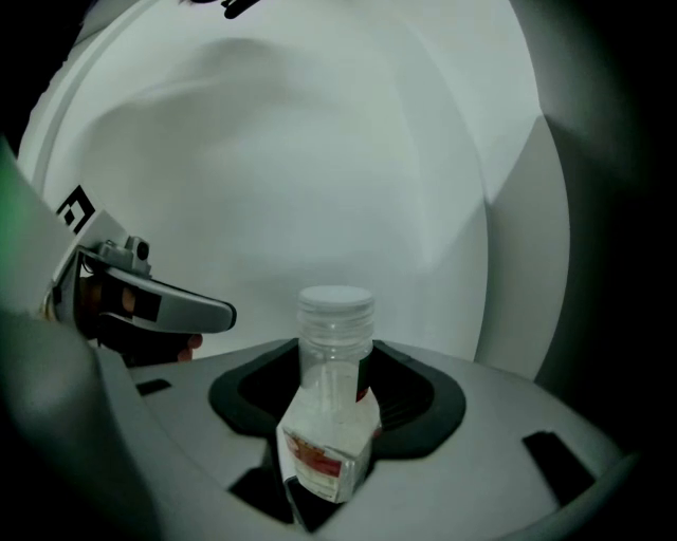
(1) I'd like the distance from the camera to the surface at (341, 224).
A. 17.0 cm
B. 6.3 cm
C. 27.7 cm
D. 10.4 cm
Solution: C. 27.7 cm
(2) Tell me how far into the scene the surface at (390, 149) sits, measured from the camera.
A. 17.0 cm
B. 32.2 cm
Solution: B. 32.2 cm
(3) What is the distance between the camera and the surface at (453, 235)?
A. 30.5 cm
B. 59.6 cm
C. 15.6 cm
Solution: A. 30.5 cm
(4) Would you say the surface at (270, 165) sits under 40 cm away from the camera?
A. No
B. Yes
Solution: B. Yes
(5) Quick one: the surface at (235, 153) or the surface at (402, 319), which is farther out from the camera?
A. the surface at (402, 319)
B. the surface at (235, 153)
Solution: A. the surface at (402, 319)
